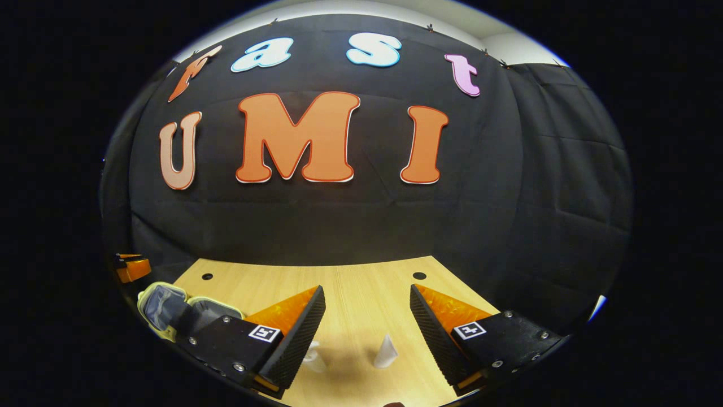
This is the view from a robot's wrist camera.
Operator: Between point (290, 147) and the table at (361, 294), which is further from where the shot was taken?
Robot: table at (361, 294)
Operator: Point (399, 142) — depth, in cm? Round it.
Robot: 53
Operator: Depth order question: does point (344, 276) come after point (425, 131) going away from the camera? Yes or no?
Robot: yes
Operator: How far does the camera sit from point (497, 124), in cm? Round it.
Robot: 55
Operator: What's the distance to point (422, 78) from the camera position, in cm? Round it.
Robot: 45
